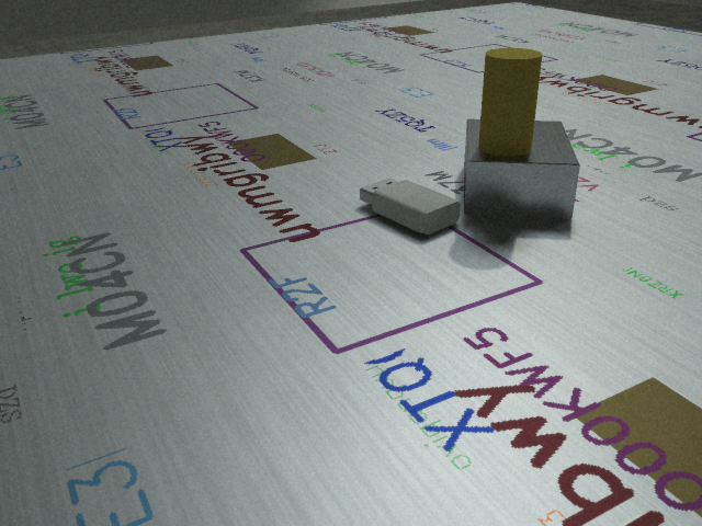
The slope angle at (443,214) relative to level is 89°.
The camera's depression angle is 29°.
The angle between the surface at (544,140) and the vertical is 90°.
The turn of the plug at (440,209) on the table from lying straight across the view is 51°.
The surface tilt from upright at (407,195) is 90°.
